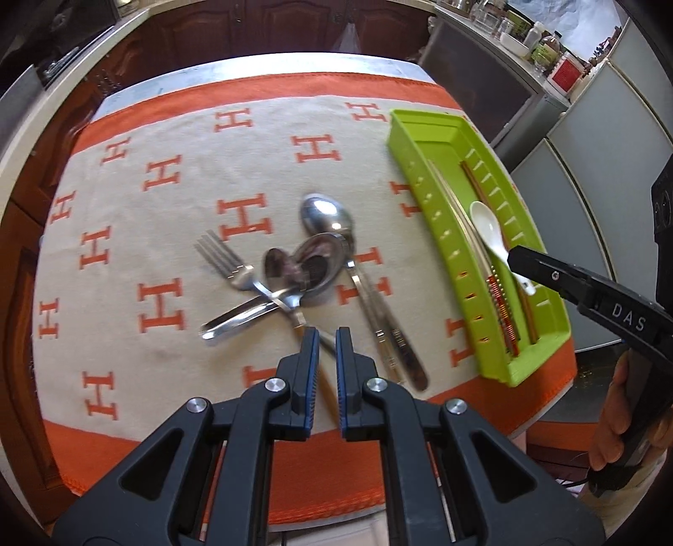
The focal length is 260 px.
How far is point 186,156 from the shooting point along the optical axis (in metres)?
0.24

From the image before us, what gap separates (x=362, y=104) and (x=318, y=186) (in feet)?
0.56

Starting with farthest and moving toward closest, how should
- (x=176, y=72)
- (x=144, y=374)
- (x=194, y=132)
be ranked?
(x=176, y=72)
(x=194, y=132)
(x=144, y=374)

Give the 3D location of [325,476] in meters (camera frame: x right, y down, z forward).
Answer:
(-0.003, 0.167, 0.152)

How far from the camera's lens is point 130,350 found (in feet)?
0.54

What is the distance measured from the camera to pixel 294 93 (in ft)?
0.99

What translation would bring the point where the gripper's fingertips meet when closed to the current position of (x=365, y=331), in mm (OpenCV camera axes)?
(29, 20, 71)

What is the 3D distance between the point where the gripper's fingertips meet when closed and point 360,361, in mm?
38

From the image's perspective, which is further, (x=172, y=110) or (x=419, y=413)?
(x=172, y=110)

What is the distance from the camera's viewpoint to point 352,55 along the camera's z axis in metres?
0.39

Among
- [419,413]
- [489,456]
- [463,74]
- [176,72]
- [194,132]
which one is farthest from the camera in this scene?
[463,74]

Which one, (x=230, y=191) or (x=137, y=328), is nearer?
(x=137, y=328)

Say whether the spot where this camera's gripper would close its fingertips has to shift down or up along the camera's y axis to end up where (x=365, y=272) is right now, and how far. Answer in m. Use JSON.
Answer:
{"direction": "up", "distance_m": 0.027}

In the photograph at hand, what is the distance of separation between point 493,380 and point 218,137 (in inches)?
15.50

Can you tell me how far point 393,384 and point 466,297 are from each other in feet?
0.54

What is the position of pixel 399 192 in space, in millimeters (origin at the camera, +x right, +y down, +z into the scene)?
(74, -76, 258)

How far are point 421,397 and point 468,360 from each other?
0.190ft

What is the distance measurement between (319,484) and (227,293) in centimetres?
17.5

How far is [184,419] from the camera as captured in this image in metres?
0.06

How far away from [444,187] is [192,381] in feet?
1.02

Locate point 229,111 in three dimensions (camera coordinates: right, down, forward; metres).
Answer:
(-0.130, -0.196, 0.274)

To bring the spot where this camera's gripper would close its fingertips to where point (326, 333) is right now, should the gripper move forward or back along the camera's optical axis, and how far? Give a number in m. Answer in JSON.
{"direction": "forward", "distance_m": 0.065}

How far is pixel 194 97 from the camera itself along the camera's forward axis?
28.2 cm

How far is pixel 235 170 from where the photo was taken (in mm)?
240

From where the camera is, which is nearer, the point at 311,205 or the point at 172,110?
the point at 311,205

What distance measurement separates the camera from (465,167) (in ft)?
0.94

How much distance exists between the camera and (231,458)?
0.05m
